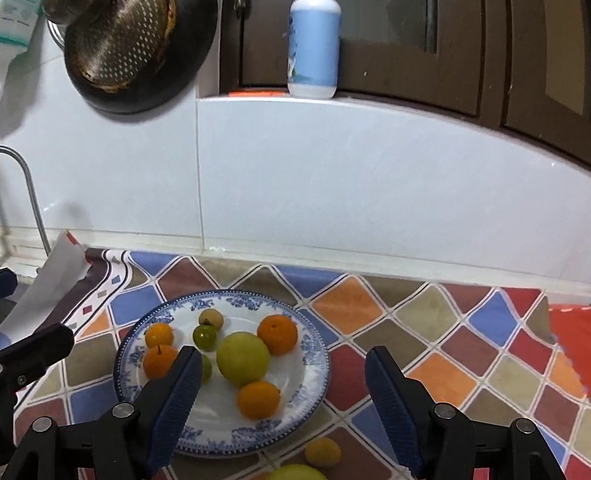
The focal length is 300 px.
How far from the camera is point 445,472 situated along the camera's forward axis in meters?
0.046

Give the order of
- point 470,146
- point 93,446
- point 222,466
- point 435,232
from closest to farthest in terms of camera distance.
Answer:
1. point 93,446
2. point 222,466
3. point 470,146
4. point 435,232

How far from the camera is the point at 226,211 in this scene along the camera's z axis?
384 mm

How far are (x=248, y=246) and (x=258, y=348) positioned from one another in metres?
0.173

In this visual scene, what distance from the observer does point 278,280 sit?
1.240 feet

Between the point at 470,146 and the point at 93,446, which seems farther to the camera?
the point at 470,146

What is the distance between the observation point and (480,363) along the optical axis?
0.958 ft

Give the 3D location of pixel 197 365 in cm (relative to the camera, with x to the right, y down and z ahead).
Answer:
(-3.8, 4.8, 10.4)

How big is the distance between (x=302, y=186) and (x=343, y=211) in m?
0.060

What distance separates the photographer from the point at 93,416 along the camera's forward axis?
199 mm

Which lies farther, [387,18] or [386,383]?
[387,18]

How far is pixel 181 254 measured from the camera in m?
0.394

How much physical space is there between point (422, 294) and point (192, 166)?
33.6cm

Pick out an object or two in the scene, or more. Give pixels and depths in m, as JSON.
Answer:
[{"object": "large yellow-green fruit", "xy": [243, 357], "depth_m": 0.244}, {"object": "small yellow fruit", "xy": [322, 451], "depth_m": 0.187}, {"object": "multicoloured diamond-checked tablecloth", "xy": [451, 348], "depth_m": 0.316}, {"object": "round blue-and-white patterned china plate", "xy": [318, 348], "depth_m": 0.298}]

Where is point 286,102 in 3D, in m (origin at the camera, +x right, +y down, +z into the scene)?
(-0.008, -0.156, 0.317)

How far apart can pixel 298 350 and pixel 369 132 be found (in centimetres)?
25.3

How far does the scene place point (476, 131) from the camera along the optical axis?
0.998 ft

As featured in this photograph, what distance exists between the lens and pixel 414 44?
330 mm
